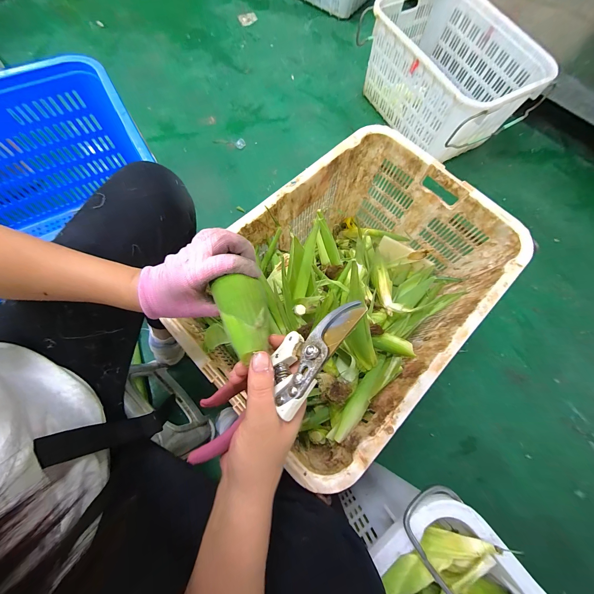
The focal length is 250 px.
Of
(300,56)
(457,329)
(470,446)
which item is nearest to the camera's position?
(457,329)

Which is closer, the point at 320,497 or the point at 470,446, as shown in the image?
the point at 320,497

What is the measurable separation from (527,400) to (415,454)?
44.0 cm

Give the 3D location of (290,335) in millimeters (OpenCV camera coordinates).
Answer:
(-6, 38, 250)

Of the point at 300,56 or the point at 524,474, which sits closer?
the point at 524,474

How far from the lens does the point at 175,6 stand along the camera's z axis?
4.339 ft

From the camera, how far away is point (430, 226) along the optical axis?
70.0cm

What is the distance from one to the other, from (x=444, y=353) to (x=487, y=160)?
1095 mm

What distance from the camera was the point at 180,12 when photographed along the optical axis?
1.315 metres

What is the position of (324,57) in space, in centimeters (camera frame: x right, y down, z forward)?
(13.5, -119.0, 124.9)

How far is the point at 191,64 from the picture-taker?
122.8cm

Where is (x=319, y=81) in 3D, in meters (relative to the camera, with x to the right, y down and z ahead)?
(0.107, -1.034, 1.208)

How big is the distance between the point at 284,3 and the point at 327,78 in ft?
2.062

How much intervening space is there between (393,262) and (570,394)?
0.701 metres

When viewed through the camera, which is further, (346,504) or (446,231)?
(446,231)

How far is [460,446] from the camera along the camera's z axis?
2.399 ft

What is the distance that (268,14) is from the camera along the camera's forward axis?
135.8 cm

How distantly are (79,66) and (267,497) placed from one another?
1010 mm

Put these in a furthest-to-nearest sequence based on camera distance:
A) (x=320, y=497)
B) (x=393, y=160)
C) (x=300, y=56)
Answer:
(x=300, y=56) > (x=393, y=160) > (x=320, y=497)

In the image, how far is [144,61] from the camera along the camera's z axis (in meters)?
1.295

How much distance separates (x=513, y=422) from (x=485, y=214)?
2.158ft

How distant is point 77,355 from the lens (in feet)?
1.233

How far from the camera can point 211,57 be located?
4.055 ft
